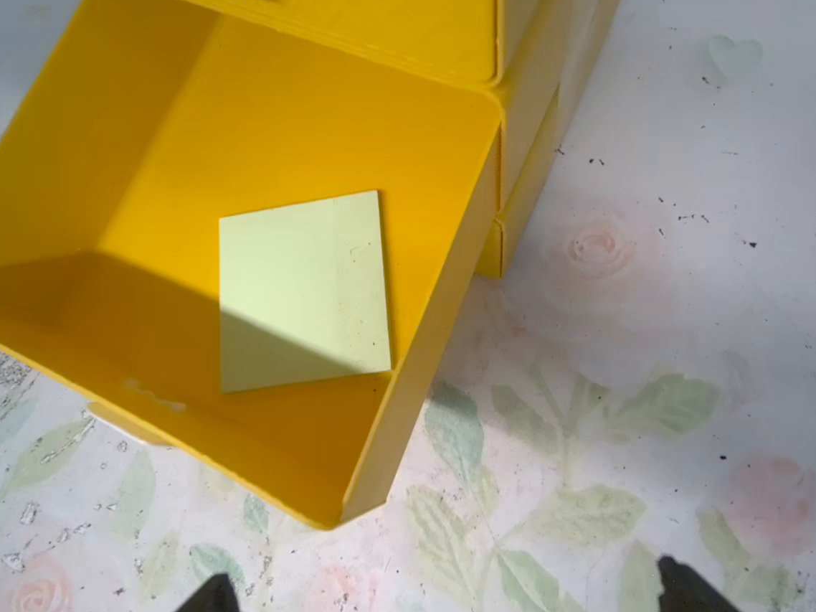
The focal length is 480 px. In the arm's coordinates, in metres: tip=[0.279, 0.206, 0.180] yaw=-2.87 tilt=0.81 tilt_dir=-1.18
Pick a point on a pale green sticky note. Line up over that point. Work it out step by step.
Pale green sticky note: pixel (303, 286)
Spot straight below the gripper: (481, 531)
Error right in the picture ≈ -0.072 m
Error up in the picture ≈ 0.097 m
Picture right, in the arm's axes = (cos(yaw), sin(yaw)) = (cos(-2.87), sin(-2.87)) = (-0.963, -0.268)
Picture up, in the arm's axes = (-sin(yaw), cos(yaw)) = (0.268, -0.963)
Move = error right × picture right + error up × picture up = -0.072 × (-0.963, -0.268) + 0.097 × (0.268, -0.963) = (0.095, -0.074) m
New position = tip + move = (0.279, 0.206) + (0.095, -0.074) = (0.374, 0.132) m
Length of the move = √(0.095² + (-0.074)²) = 0.120 m
Already lined up (within 0.02 m)? 0.120 ≥ 0.02, so no
